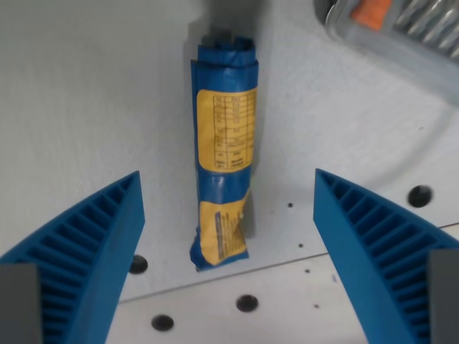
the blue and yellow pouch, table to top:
1.3 inches
